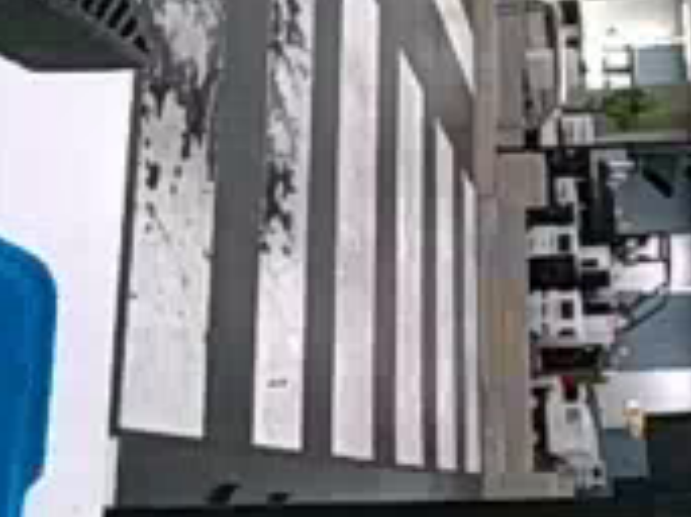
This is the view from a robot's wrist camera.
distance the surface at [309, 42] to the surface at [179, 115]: 1.12m
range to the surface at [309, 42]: 3.44m
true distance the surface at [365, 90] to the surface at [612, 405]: 7.75m
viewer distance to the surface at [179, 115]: 2.45m
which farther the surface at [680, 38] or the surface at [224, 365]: The surface at [680, 38]
